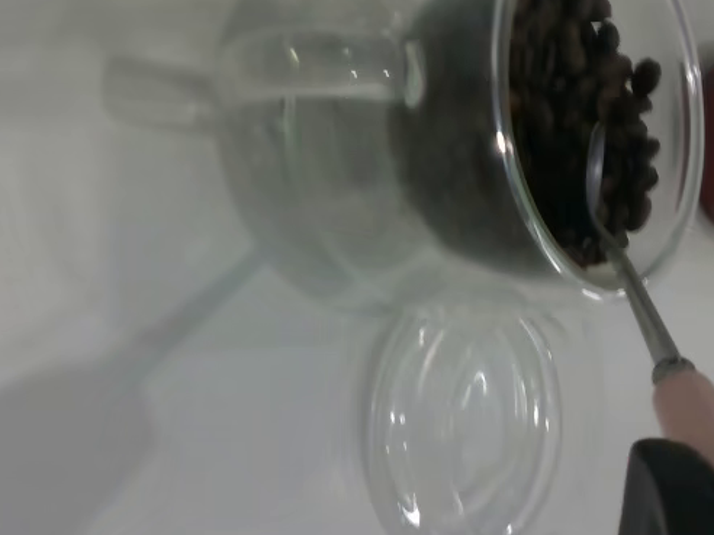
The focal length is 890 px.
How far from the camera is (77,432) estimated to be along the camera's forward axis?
202 mm

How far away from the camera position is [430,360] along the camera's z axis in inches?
11.05

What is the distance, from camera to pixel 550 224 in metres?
0.214

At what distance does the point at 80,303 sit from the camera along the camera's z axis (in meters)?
0.204

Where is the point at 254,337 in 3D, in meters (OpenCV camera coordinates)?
(-0.027, 0.019, 0.237)

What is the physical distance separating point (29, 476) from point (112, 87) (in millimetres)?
90

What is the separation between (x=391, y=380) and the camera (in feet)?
0.881

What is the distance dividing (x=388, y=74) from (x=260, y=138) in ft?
0.199

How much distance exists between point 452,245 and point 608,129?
2.00 inches

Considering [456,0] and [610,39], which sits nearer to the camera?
[456,0]

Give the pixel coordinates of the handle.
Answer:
(713, 440)

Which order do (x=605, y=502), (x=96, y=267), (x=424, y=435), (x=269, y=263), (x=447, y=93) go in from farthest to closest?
(x=605, y=502)
(x=424, y=435)
(x=269, y=263)
(x=96, y=267)
(x=447, y=93)

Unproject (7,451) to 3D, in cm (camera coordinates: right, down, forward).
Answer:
(-7.4, 3.9, 19.1)

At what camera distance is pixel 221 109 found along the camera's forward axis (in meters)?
0.232

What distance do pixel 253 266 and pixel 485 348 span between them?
98mm

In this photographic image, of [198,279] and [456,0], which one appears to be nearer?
[456,0]

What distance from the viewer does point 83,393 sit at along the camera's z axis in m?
0.203

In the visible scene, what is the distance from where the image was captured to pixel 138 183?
0.708 ft
